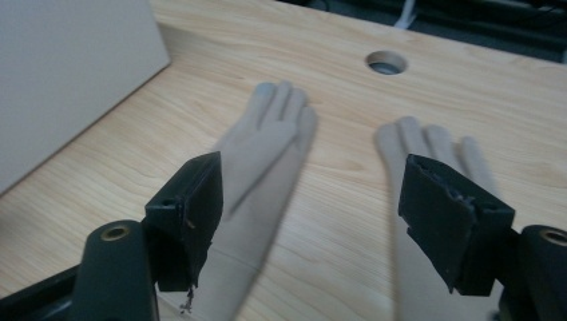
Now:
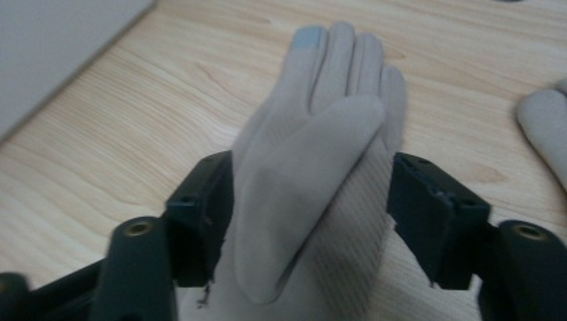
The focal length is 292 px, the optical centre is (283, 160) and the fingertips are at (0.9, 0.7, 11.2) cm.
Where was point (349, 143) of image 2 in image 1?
[275, 145]
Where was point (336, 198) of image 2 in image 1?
[266, 172]
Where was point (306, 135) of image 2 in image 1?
[253, 140]
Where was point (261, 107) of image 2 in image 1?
[231, 127]
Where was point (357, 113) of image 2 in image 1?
[282, 129]
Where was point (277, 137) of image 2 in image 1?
[238, 142]
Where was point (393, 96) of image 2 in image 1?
[307, 123]
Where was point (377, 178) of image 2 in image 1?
[291, 165]
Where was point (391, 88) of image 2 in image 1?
[306, 119]
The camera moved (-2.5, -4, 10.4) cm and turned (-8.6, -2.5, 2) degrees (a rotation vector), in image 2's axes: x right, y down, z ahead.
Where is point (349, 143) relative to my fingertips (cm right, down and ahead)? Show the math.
Same point in image 1: (275, 145)
Lens distortion: small
Corrected for the turn = (275, 145) rotated by (8.6, 2.5, -2) degrees = (286, 100)
Parallax in x = 286 − 349 = -63 px
Pixels from centre = 286 − 283 = 3 px
Depth = (focal length × move right − pixels from centre × move ahead) / parallax = (292 × (-2.5) − 3 × 10.4) / (-63) = (-730 − 31.2) / (-63) = -761.2 / (-63) = 12.1 cm
Right of the camera = (x − centre x) × depth / focal length = (349 − 283) × 12.1 / 292 = 2.7 cm
Down from the camera = (y − centre y) × depth / focal length = (143 − 160) × 12.1 / 292 = -0.7 cm
From the fingertips = (right, down, depth) − fingertips = (2.7, -0.7, 12.1) − (0.9, 0.7, 11.2) = (1.8, -1.4, 0.9) cm
Is that point where the fingertips would close? maybe
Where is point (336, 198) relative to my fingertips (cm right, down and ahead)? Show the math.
Same point in image 1: (266, 172)
Lens distortion: small
Corrected for the turn = (266, 172) rotated by (8.6, 2.5, -2) degrees = (278, 128)
Parallax in y = 128 − 198 = -70 px
Pixels from centre = 128 − 160 = -32 px
Depth = (focal length × move down − pixels from centre × move ahead) / parallax = (292 × (-4) − (-32) × 10.4) / (-70) = (-1168 − (-332.8)) / (-70) = -835.2 / (-70) = 11.9 cm
Right of the camera = (x − centre x) × depth / focal length = (336 − 283) × 11.9 / 292 = 2.2 cm
Down from the camera = (y − centre y) × depth / focal length = (198 − 160) × 11.9 / 292 = 1.5 cm
From the fingertips = (right, down, depth) − fingertips = (2.2, 1.5, 11.9) − (0.9, 0.7, 11.2) = (1.3, 0.8, 0.7) cm
Is that point where the fingertips would close? maybe
